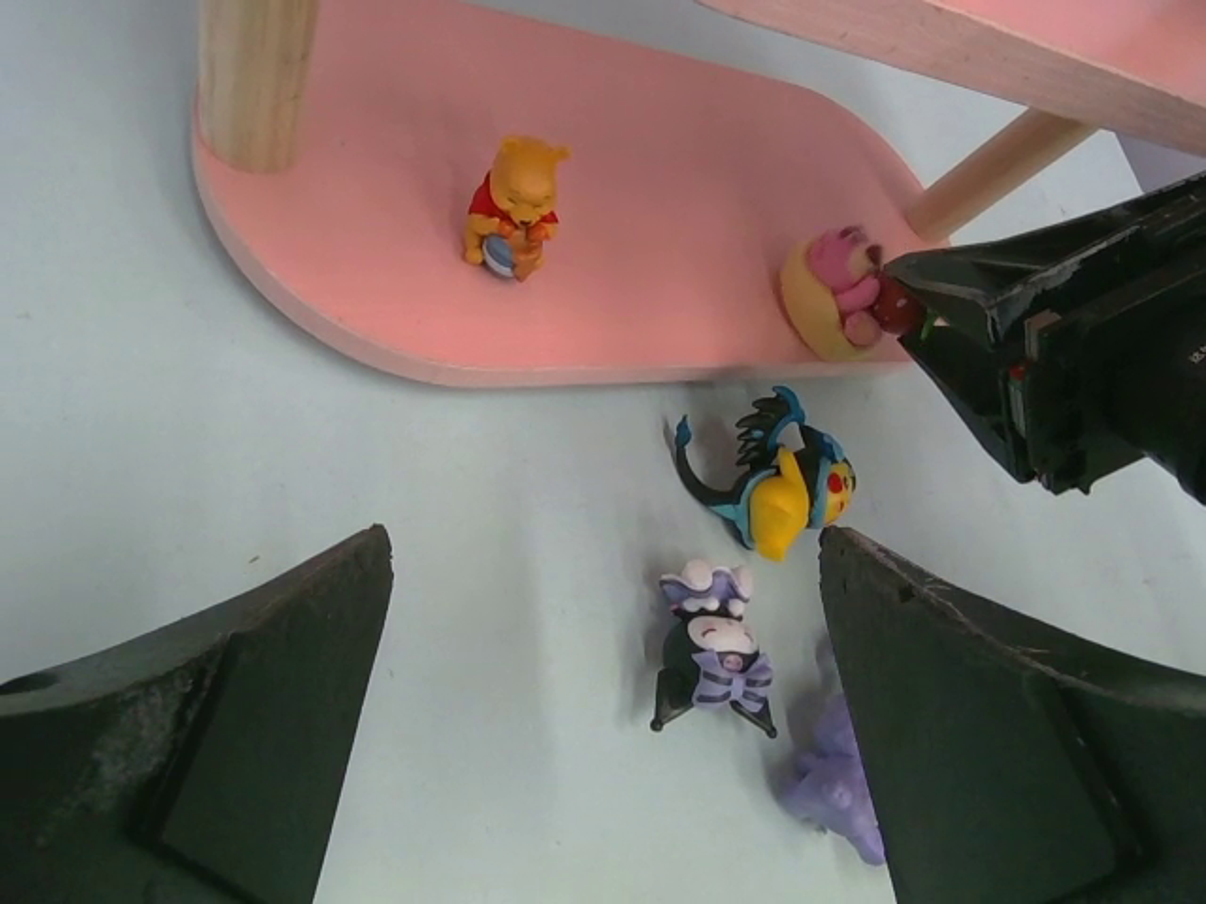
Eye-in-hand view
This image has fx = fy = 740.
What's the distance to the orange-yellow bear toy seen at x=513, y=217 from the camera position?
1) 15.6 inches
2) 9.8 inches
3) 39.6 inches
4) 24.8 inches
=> 2
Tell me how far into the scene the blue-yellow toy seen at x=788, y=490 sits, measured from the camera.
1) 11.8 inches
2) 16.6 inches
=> 1
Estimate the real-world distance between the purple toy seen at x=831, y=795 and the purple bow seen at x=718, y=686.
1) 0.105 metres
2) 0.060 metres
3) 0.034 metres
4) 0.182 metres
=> 2
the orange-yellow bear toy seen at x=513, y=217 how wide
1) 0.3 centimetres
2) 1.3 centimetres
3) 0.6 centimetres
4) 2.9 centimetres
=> 4
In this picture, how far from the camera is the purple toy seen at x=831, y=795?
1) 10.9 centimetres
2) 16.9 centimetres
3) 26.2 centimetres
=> 3
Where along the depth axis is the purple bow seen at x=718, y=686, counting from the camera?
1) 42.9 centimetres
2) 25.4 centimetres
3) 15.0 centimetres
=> 2
